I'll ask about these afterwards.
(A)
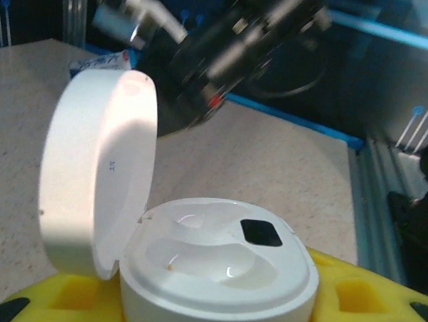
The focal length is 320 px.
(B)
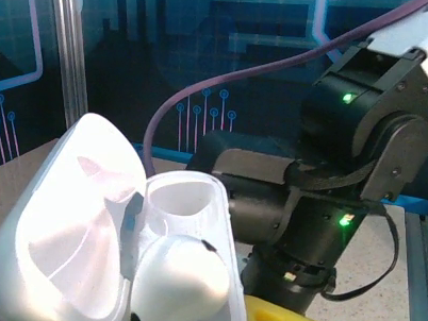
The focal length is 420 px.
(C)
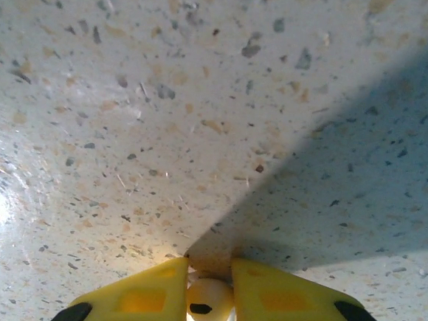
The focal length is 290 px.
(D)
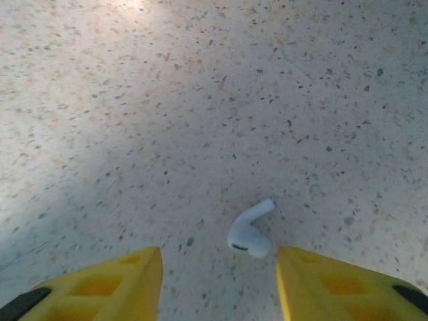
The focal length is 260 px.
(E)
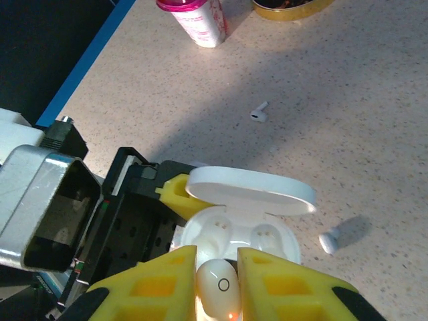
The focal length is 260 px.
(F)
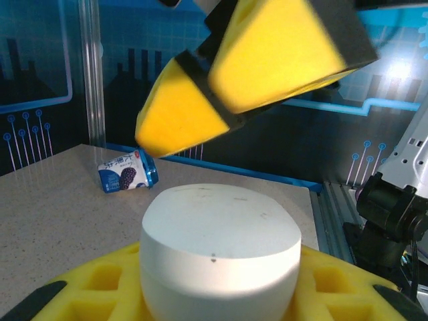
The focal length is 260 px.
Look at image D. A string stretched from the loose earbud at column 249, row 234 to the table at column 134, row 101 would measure 10.6 centimetres.
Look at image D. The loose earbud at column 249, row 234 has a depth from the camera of 13.1 centimetres.
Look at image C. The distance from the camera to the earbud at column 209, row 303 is 8.5 centimetres.
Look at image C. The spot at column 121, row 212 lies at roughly 8.0 centimetres from the camera.
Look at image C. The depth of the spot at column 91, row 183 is 7.4 centimetres.
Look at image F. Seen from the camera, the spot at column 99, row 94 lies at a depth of 81.7 centimetres.
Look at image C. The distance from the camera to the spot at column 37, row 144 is 6.7 centimetres.
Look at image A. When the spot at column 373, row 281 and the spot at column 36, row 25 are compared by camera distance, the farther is the spot at column 36, row 25.
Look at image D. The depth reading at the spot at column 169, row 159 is 15.5 centimetres.
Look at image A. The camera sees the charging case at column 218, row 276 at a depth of 5.7 centimetres.
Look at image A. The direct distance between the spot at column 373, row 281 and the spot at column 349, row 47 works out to 64.6 centimetres.
